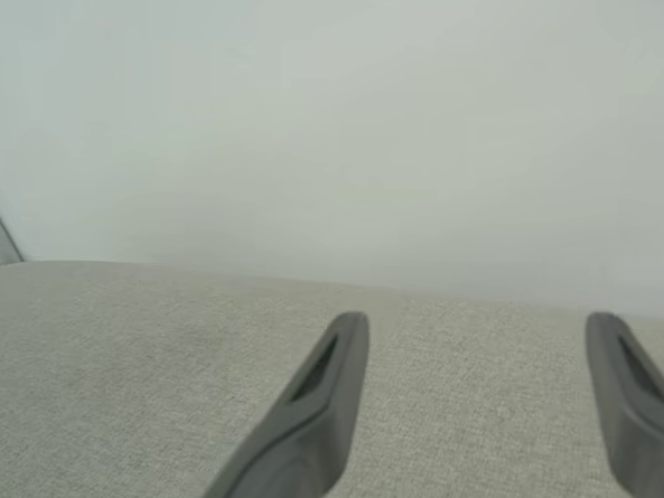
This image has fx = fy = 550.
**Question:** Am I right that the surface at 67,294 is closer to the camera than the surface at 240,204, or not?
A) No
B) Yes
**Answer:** B) Yes

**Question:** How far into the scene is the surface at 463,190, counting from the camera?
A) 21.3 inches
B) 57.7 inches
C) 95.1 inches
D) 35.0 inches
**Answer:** A) 21.3 inches

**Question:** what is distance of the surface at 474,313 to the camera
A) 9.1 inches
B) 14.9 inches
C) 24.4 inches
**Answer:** B) 14.9 inches

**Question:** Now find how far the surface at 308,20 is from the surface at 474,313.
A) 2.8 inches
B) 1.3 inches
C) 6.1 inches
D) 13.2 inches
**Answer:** D) 13.2 inches

